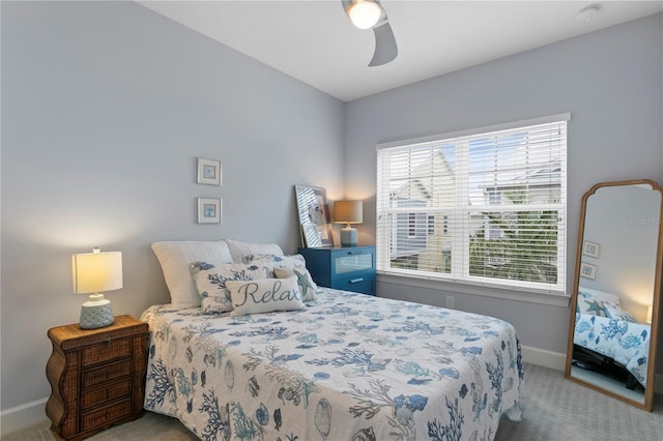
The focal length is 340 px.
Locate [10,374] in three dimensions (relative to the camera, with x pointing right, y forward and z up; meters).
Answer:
(-1.83, 1.95, -0.88)

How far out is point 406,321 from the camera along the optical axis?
205 cm

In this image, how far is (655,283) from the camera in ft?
7.64

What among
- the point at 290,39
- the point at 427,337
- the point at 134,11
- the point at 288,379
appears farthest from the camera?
the point at 290,39

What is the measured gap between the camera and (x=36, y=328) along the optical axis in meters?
2.03

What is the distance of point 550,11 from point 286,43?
2.03 metres

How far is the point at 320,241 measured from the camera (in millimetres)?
3824

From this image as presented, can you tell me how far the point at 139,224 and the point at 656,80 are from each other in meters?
3.88

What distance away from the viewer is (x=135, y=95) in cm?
243

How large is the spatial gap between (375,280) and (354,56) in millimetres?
2379

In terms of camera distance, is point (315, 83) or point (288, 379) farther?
point (315, 83)

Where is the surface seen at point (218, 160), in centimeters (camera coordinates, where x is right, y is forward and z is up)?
(-98, 293, 51)

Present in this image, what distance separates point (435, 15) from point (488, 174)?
152cm

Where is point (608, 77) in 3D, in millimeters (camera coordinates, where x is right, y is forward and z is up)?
(2159, 2654, 1118)

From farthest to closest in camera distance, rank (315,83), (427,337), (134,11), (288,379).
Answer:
1. (315,83)
2. (134,11)
3. (427,337)
4. (288,379)

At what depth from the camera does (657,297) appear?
2311mm

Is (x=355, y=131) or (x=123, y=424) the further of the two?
(x=355, y=131)

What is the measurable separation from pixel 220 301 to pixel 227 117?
1670 mm

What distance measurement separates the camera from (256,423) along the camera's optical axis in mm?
1419

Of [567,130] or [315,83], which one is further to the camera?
[315,83]

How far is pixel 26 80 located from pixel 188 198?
46.0 inches

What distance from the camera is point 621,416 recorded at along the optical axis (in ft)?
6.97

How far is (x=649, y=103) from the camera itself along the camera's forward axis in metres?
2.49
